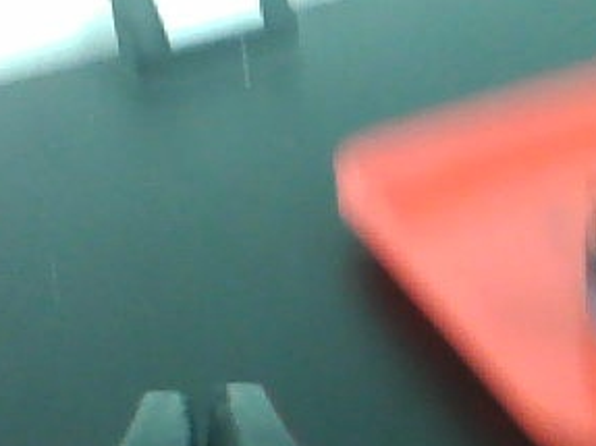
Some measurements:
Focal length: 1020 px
the spot at pixel [530, 42] distance from lens ... 33 in
more distant: the spot at pixel [337, 206] or the spot at pixel [167, 413] ... the spot at pixel [337, 206]
the spot at pixel [362, 150] camera depth ... 28 in
depth reading for the spot at pixel [582, 382] ... 20 in
lens-to-spot at pixel [44, 405] distance ... 21 in
the spot at pixel [171, 308] camera distance ... 23 in
